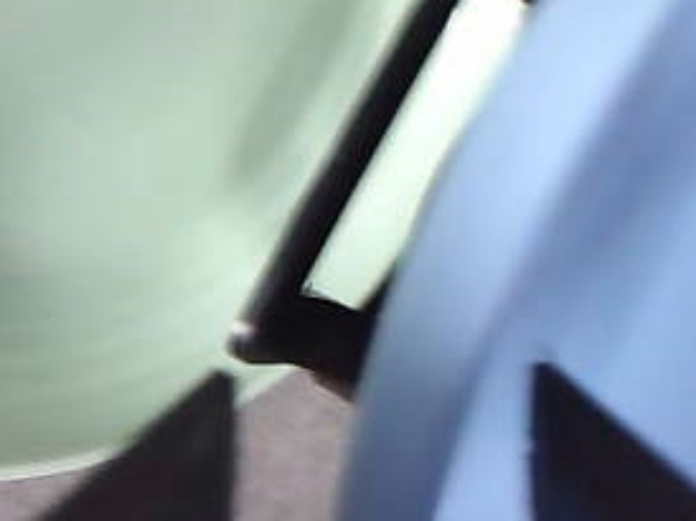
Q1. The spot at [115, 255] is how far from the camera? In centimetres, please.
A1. Approximately 24.2 centimetres.

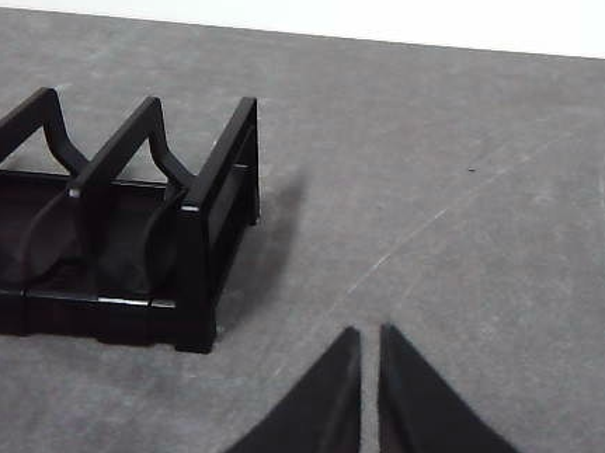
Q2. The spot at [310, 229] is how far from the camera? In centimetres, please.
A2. Approximately 38.3 centimetres.

